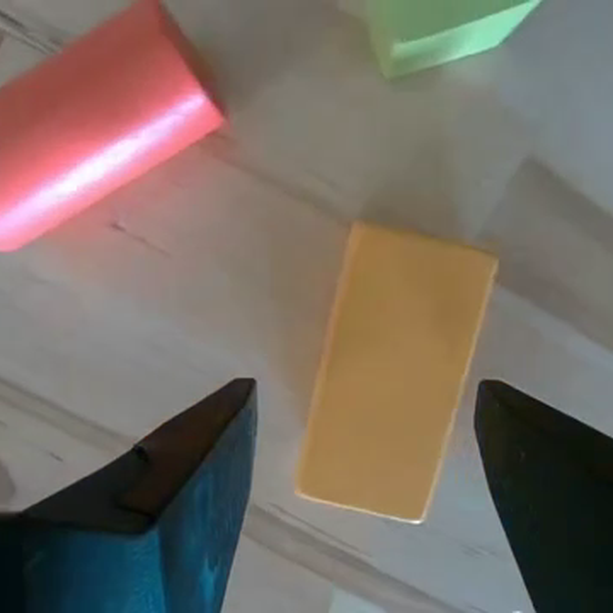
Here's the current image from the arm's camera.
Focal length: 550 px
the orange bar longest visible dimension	6.0 cm.
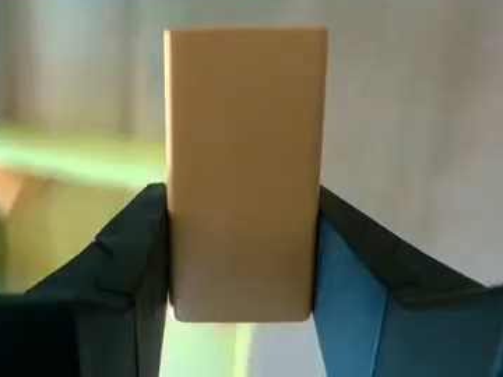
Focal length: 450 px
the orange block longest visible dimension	5.7 cm.
